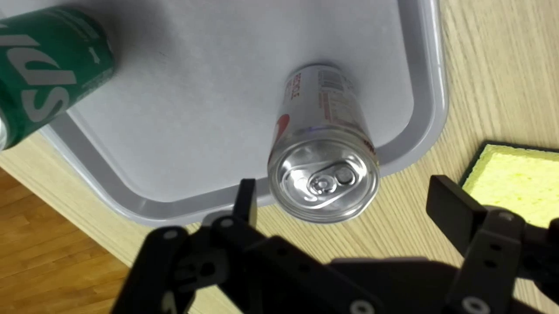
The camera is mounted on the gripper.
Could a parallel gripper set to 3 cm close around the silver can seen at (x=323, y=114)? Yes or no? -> no
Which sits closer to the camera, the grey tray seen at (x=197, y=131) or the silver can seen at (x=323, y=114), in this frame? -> The closer one is the silver can.
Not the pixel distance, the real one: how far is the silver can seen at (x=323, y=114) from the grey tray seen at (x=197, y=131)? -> ~14.1 cm
